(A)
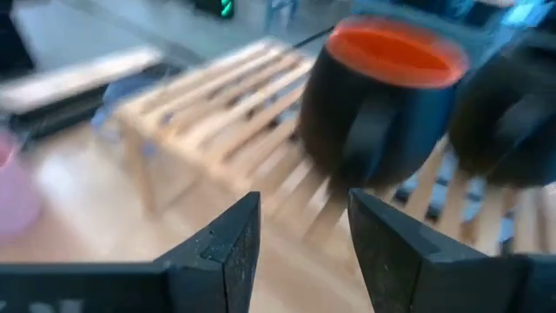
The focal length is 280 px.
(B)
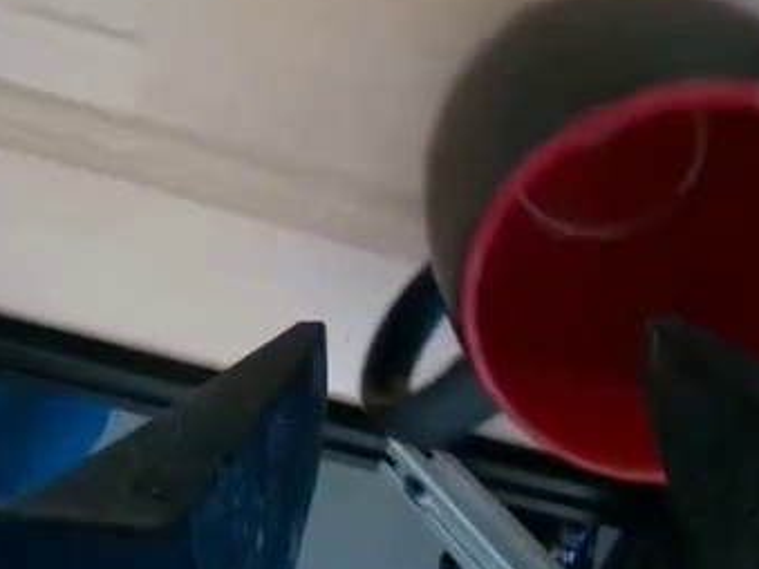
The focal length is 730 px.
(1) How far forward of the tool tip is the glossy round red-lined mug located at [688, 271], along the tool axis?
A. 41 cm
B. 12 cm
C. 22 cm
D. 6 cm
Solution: B. 12 cm
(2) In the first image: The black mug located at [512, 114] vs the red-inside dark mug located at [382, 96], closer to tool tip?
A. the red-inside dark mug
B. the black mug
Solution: A. the red-inside dark mug
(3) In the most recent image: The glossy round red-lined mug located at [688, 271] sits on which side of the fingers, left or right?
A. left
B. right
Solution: B. right
